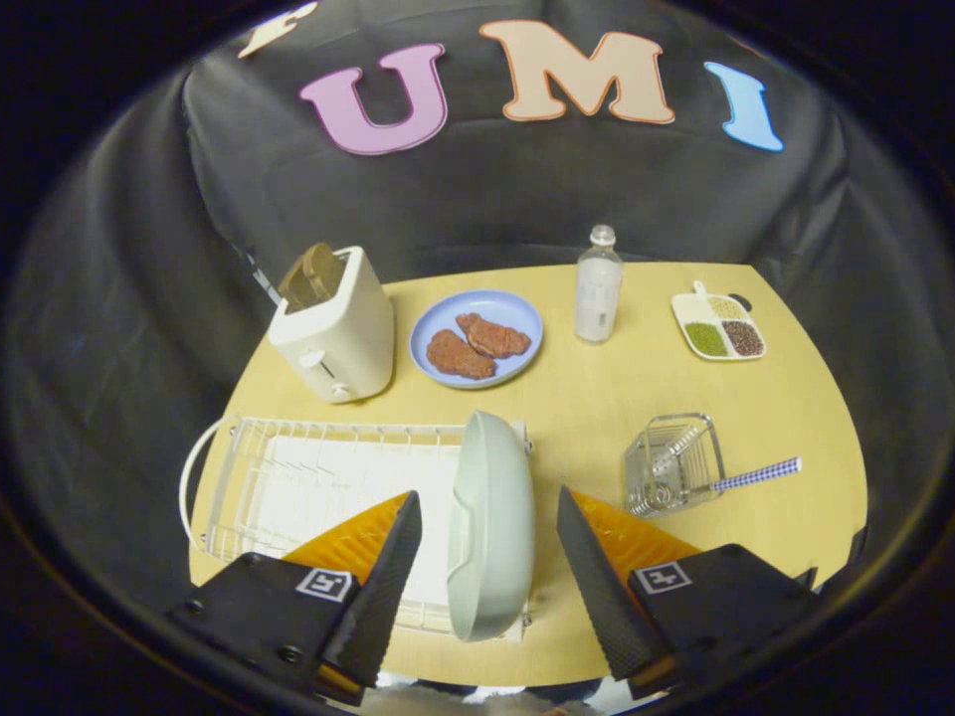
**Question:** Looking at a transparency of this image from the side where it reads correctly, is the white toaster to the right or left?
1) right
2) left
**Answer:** 2

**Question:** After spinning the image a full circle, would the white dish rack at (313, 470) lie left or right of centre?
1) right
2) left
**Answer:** 2

